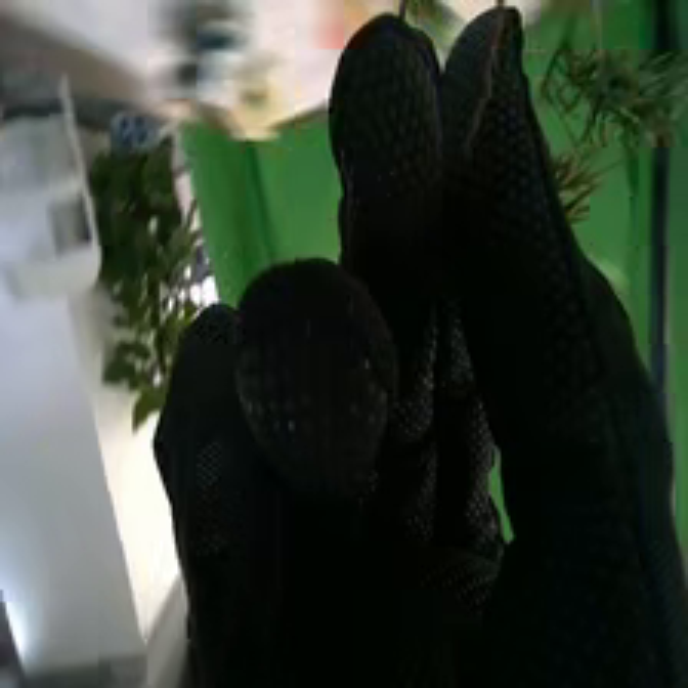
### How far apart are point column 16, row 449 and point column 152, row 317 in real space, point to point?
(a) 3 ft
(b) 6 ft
(a)

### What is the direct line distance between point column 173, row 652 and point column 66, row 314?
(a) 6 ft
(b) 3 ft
(a)

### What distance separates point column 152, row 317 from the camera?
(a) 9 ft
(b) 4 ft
(a)

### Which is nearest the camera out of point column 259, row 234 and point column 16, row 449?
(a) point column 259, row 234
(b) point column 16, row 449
(a)

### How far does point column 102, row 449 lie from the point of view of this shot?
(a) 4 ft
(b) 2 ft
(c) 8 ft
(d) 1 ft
(c)

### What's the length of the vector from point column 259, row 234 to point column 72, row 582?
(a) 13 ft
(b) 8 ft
(b)

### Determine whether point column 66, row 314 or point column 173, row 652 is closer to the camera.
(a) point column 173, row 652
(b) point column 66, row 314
(b)

